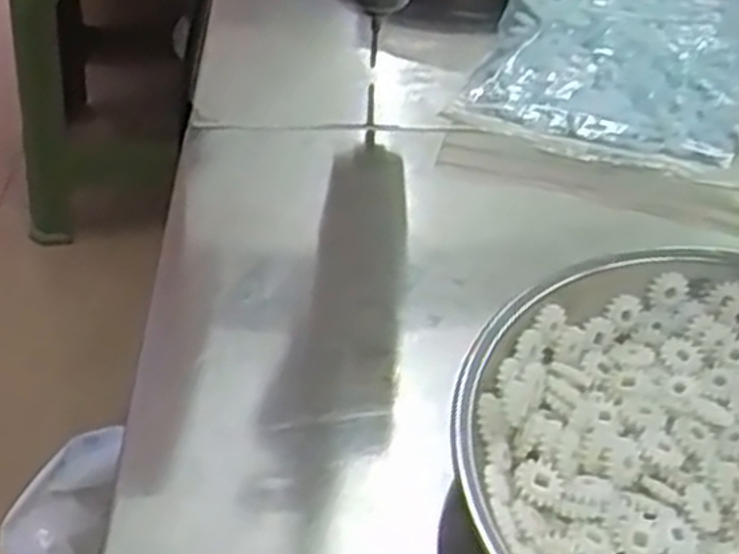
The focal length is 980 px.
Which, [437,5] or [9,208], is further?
[9,208]

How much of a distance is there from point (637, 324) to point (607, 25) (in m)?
0.214

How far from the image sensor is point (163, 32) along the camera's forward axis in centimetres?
140.5

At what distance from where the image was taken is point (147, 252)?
1.340 m

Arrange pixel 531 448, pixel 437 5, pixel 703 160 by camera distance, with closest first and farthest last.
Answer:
pixel 531 448
pixel 703 160
pixel 437 5

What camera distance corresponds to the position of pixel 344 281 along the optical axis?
404 mm

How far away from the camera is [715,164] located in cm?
45.7

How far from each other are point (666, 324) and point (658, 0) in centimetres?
24.3

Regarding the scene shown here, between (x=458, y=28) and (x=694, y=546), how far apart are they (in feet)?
1.204

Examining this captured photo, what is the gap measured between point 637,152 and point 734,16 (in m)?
0.123

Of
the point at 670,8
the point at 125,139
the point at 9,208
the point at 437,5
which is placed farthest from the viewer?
the point at 9,208

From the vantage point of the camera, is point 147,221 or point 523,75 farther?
point 147,221

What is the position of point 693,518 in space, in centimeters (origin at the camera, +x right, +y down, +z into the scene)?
(10.3, 7.7, 31.6)

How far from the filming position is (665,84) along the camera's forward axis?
0.488 m

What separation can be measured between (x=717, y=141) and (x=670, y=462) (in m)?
0.209

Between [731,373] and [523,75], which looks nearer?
[731,373]

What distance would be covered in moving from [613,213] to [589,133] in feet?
0.129

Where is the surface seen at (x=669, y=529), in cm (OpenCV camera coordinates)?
(9.4, 7.9, 31.1)

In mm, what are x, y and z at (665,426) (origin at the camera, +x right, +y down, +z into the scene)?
(100, 51, 335)

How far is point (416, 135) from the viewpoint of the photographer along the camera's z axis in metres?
0.488

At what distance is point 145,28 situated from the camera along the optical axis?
1.426 metres

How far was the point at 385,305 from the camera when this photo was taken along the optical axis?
389 mm

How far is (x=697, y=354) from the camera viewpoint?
359 millimetres
